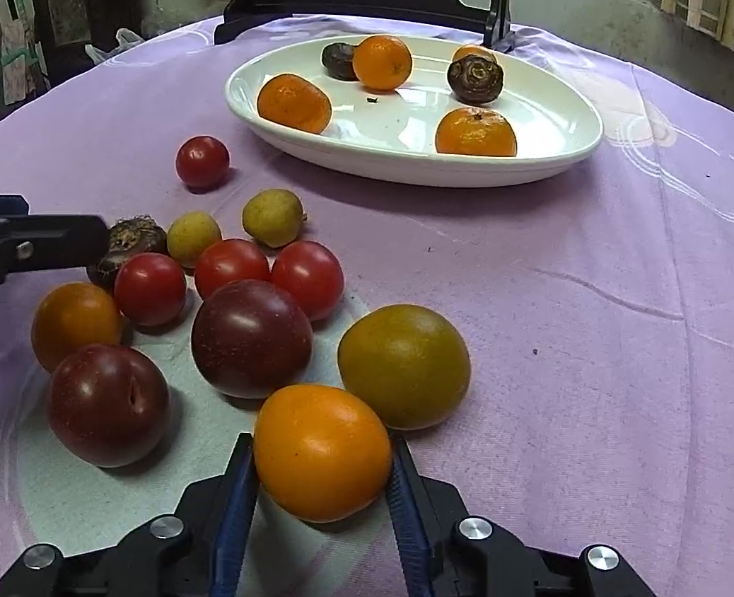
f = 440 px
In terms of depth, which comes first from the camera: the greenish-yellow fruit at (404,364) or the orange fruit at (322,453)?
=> The orange fruit.
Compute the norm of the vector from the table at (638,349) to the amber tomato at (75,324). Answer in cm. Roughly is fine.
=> 22 centimeters.
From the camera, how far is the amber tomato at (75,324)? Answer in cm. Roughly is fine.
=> 13 centimeters.
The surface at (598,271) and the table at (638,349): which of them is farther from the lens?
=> The surface at (598,271).
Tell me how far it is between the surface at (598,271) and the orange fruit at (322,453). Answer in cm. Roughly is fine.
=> 16 centimeters.
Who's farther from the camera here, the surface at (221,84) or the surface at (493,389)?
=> The surface at (221,84).
